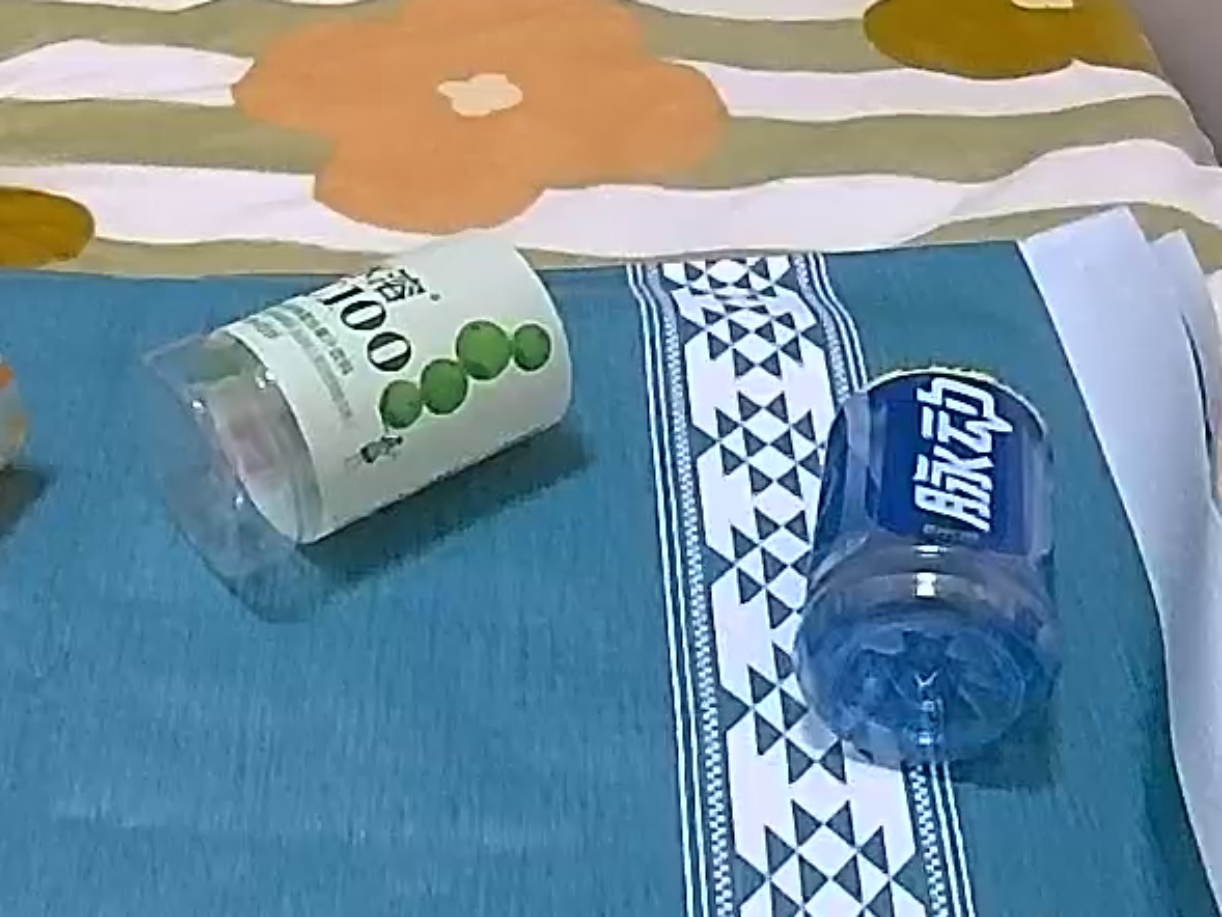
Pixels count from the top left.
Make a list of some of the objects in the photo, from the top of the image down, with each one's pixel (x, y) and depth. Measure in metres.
clear bottle with green label: [283, 428]; 0.389 m
blue plastic bottle: [926, 633]; 0.353 m

